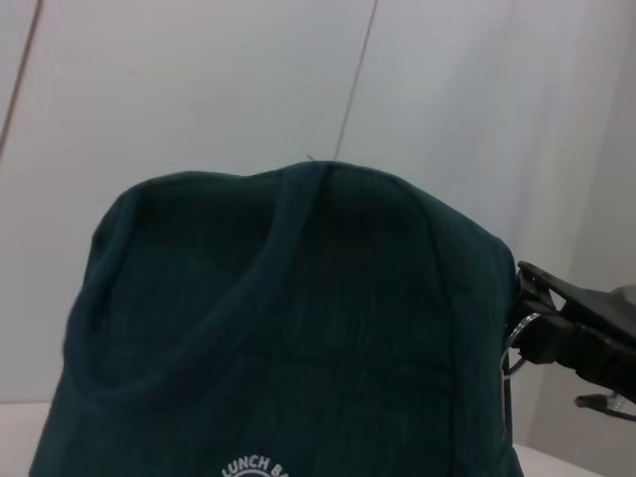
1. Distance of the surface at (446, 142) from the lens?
~92.5 cm
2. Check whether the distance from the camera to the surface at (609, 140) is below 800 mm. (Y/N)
N
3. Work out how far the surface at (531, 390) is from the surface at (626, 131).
~70.6 cm
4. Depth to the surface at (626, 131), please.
~156.5 cm
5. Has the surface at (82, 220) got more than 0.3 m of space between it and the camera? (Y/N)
Y
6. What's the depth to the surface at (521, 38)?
~105.6 cm
